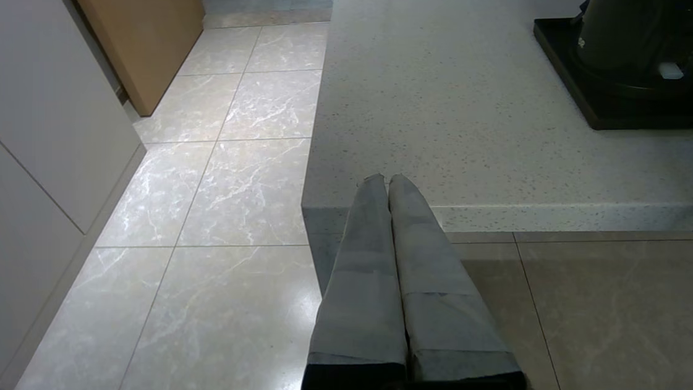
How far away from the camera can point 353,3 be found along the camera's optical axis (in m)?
0.723

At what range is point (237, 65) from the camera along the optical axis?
2.365 meters

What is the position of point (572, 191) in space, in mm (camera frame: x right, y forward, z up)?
(218, 383, 4)

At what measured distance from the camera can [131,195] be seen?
162.1cm

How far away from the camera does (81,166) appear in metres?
1.394

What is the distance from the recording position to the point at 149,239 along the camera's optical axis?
1.450m

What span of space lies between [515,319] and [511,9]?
879 mm

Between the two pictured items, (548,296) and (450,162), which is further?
(548,296)

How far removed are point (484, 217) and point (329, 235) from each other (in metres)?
0.153

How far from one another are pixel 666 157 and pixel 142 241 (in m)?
1.505

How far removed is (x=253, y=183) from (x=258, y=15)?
5.600ft

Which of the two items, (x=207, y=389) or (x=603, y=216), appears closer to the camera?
(x=603, y=216)

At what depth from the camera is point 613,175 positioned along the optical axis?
1.290ft

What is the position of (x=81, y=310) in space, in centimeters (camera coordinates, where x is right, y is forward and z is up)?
(-83.9, 125.2, -36.7)

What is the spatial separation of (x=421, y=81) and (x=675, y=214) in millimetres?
315

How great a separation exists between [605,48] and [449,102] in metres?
0.181

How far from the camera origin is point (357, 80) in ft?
1.788

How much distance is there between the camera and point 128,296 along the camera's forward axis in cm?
128.0

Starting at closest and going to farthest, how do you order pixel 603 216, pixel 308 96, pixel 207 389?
pixel 603 216, pixel 207 389, pixel 308 96

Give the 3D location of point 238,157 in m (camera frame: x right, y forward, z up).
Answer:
(-0.467, 1.755, 0.161)

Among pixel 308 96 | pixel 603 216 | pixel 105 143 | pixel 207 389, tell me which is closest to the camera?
pixel 603 216

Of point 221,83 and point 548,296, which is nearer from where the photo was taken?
point 548,296

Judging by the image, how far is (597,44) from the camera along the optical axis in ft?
1.523
